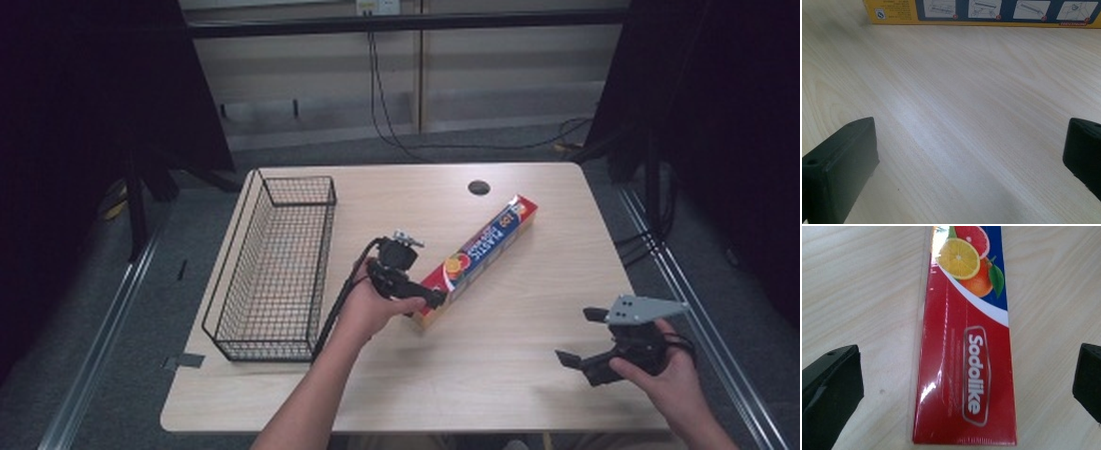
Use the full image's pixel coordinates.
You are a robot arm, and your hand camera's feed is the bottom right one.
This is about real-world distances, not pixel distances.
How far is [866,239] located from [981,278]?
0.394ft

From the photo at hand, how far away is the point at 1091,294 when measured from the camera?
23.5cm

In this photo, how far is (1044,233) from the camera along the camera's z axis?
25.4cm

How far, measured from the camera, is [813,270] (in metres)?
0.176

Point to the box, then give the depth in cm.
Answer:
(966, 350), 12.4 cm

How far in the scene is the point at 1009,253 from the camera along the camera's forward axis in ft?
0.754

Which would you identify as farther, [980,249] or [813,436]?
[980,249]

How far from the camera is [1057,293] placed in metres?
0.225

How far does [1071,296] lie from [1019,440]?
5.87 inches

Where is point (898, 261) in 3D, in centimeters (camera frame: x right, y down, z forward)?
(-4.6, -6.7, 19.7)

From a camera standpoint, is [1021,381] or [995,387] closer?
[995,387]

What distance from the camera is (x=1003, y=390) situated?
0.122 metres

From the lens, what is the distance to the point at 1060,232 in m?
0.261

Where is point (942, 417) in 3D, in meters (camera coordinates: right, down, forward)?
(-0.004, 0.039, 0.111)

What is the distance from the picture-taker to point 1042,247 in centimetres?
24.5

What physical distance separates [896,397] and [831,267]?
0.382 ft

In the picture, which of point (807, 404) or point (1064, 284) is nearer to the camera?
point (807, 404)

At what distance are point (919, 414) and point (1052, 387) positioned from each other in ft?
0.404
